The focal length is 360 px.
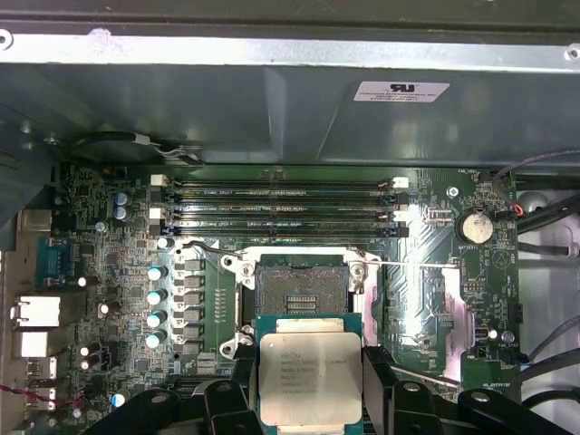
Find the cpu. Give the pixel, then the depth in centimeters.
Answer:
(308, 363), 14.4 centimeters

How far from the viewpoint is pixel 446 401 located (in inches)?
4.18

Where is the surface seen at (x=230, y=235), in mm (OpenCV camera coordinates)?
(-38, 9, 233)

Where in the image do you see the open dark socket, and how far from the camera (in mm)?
(301, 285), 230 mm

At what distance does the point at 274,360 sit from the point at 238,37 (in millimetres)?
116

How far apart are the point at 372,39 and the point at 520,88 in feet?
0.226

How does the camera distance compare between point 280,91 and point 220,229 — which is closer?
point 280,91

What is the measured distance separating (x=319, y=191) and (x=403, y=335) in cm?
10.9

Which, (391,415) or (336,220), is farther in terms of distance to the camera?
(336,220)

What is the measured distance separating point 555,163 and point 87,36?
26.7cm

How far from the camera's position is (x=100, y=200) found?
0.233m

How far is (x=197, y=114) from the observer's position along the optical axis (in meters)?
0.156

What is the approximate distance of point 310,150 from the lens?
209 mm

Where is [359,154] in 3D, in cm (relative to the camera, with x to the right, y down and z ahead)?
(4.2, -4.1, 21.7)

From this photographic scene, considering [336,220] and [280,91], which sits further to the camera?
[336,220]

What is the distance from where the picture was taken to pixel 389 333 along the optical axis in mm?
233

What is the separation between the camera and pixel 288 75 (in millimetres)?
115

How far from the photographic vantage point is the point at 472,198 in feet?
0.784

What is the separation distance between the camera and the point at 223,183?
23.5 cm
